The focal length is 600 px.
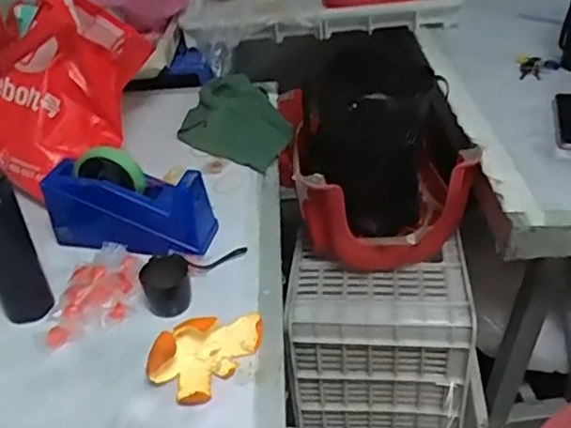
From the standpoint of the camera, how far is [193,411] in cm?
55.6

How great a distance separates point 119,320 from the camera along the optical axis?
65.9cm

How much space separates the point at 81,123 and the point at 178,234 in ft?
0.862

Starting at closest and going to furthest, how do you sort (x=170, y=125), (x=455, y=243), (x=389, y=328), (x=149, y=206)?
(x=149, y=206), (x=389, y=328), (x=455, y=243), (x=170, y=125)

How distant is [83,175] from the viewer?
28.43 inches

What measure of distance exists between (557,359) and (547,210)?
0.395 meters

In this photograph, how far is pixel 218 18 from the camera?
124.6 cm

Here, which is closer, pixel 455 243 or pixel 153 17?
pixel 455 243

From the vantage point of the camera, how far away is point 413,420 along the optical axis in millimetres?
950

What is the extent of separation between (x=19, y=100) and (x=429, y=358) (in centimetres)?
69.4

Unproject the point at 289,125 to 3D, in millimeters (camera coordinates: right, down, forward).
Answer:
(7, -145, 975)

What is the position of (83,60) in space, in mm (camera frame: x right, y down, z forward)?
(-277, -210, 815)

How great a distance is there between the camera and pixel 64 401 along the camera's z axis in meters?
0.582

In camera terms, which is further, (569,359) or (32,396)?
(569,359)

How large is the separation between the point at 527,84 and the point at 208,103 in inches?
22.29

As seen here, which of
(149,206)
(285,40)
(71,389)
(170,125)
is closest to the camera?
(71,389)

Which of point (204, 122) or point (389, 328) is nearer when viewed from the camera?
point (389, 328)

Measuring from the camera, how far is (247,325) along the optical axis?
0.622m

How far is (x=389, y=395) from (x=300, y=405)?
14.4 centimetres

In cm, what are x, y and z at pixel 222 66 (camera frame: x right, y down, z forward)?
(-12.8, -29.8, 119.9)

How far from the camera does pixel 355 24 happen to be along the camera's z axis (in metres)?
1.329

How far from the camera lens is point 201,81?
1211mm

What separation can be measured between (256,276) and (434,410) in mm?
418
